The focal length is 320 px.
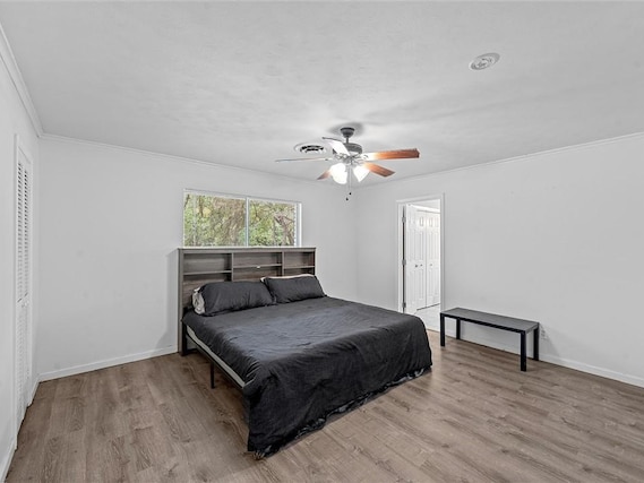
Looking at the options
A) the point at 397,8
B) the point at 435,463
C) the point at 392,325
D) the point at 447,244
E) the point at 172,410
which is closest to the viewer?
the point at 397,8

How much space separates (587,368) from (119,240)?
5.34 m

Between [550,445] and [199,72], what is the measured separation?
3431mm

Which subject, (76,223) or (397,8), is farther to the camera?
(76,223)

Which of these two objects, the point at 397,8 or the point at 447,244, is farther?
the point at 447,244

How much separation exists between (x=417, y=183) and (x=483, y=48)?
11.3 feet

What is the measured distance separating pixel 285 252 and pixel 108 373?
2.62m

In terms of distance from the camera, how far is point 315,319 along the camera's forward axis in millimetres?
3471

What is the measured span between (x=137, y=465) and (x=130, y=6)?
258 centimetres

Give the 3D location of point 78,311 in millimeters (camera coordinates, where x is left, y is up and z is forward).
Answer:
(2554, -738, 3490)

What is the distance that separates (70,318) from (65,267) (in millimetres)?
533

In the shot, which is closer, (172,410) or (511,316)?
(172,410)

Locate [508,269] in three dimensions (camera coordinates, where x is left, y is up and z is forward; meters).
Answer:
(-2.40, -0.36, 4.05)

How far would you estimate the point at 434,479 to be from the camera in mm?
1918

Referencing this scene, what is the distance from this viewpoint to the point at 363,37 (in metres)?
1.68

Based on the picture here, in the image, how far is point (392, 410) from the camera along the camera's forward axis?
2.72m

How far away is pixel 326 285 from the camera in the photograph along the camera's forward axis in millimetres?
5719

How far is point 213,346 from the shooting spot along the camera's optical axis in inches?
119

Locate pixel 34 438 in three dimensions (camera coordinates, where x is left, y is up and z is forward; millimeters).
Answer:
(2045, -1404, 2376)

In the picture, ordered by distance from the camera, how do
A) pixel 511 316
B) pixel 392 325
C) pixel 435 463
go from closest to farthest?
1. pixel 435 463
2. pixel 392 325
3. pixel 511 316

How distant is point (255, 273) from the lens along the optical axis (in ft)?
15.6

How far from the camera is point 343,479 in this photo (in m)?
1.94

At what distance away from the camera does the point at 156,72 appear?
2069 millimetres
